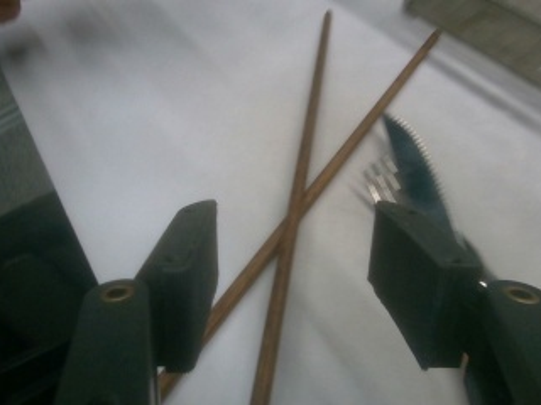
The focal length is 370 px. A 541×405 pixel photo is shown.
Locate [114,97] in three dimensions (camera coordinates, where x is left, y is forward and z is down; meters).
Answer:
(0.096, 0.222, -0.065)

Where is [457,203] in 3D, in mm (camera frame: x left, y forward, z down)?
(-87, 174, 0)

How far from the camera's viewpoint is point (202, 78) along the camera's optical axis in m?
0.225

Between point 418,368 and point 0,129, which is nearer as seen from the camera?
point 418,368

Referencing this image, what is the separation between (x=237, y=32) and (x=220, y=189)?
0.122 m

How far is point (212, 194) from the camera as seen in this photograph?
0.184 metres

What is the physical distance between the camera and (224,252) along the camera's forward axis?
169 mm

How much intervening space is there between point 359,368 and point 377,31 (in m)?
0.201

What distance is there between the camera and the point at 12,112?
1.093 m

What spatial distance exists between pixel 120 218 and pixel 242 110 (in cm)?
8.9

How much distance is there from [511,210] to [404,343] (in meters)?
0.082

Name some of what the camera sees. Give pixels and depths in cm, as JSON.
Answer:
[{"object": "fork", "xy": [376, 179], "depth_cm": 18.3}, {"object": "crossed chopsticks", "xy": [301, 188], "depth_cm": 18.3}, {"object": "serrated knife", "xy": [415, 169], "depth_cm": 16.8}]

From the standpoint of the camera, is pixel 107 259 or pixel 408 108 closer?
pixel 107 259

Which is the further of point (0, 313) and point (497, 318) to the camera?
point (0, 313)

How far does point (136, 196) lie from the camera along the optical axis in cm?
18.6

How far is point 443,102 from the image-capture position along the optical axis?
20.4cm

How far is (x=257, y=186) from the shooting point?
18.5 cm

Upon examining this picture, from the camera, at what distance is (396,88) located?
209 mm
